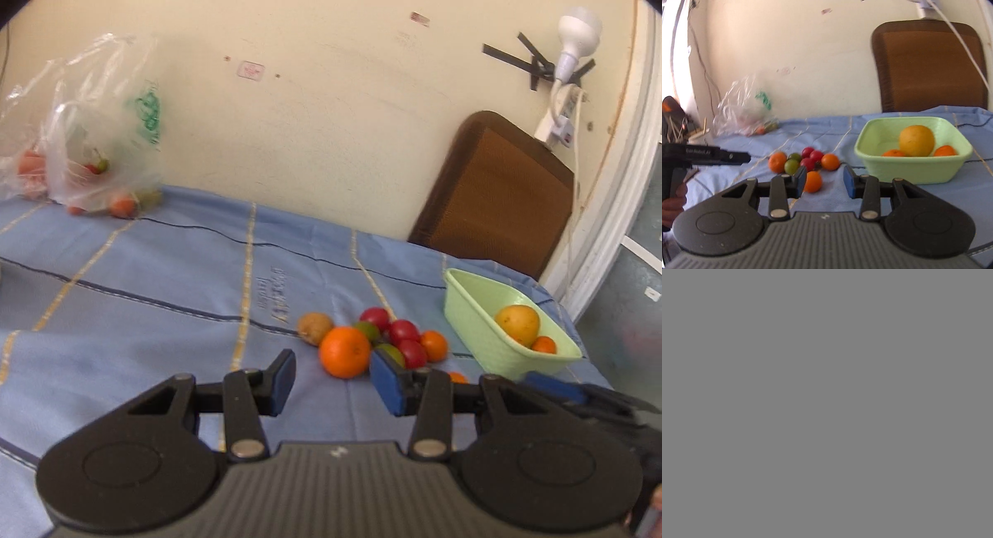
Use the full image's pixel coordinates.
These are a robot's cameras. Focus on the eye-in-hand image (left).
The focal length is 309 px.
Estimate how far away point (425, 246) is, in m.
0.514
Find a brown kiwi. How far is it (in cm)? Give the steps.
Position in the image: (315, 327)
Endpoints: (302, 338), (324, 312)
Size in pixels = √((324 - 302)² + (338 - 312)²) = 34 px
True size ≈ 2.6 cm
Distance from the camera = focal length · true size / size in pixels = 309 · 2.6 / 34 = 23.6 cm
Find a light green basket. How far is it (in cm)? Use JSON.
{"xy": [477, 315], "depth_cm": 30.2}
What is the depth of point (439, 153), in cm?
44.2
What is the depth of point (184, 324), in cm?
20.5
